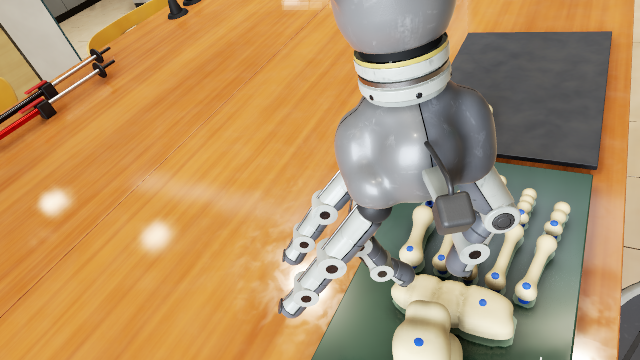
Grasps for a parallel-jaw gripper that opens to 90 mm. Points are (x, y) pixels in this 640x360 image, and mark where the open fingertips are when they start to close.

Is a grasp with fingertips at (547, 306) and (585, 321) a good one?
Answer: No

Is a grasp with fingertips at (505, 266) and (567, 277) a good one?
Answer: Yes

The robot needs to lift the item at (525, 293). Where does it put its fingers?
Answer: [[519, 266], [552, 278]]

